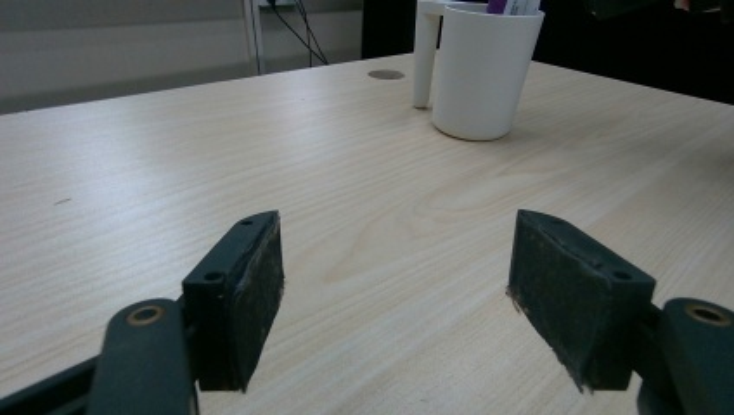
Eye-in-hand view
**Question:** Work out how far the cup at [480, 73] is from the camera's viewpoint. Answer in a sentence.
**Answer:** It's roughly 28.0 cm from the lens.

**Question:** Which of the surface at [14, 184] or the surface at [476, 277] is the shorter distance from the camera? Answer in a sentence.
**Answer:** The surface at [476, 277] sits closer.

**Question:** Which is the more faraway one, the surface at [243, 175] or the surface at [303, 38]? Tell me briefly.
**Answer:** The surface at [303, 38].

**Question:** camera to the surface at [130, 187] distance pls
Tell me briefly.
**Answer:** Looks like 23.8 cm.

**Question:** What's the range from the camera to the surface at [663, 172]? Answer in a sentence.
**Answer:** The camera is 28.2 cm from the surface at [663, 172].

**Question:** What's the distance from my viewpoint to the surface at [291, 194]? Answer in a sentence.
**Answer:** The camera is 23.9 cm from the surface at [291, 194].

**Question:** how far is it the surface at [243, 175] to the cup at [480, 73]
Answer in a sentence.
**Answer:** I'd say 18.8 cm.

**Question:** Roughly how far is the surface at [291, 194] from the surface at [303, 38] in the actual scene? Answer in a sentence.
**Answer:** My estimate is 158.5 cm.

